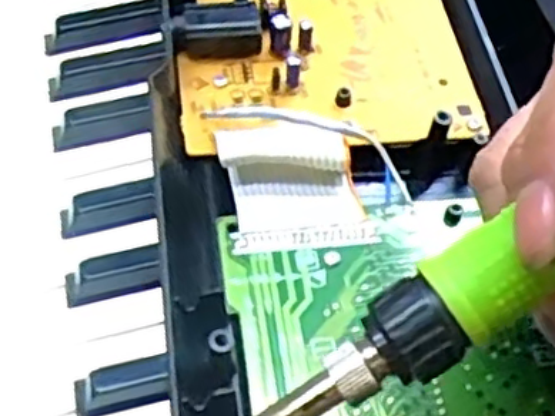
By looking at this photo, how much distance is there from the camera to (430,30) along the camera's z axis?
325 millimetres

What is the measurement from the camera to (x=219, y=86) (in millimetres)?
302

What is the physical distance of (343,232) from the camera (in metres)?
0.268

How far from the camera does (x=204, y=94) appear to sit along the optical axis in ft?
0.975

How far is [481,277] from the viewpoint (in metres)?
0.172

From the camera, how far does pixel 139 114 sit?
12.73 inches

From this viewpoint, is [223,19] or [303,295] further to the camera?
[223,19]

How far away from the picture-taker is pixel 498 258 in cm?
17.3

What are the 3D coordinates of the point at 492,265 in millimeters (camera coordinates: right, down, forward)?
(44, 12, 173)

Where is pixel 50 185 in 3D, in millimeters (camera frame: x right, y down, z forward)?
(-162, -16, 611)

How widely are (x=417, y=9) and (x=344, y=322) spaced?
0.147 meters

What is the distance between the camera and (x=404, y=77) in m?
0.311

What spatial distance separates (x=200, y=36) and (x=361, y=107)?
63mm

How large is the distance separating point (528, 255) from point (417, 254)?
0.105m

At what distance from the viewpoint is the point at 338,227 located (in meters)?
0.269

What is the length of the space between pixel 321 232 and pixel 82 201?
90 mm

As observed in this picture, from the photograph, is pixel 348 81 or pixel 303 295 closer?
pixel 303 295

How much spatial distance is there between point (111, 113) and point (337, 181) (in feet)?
0.317

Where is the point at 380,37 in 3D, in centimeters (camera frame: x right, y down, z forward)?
(3.9, -6.5, 32.2)
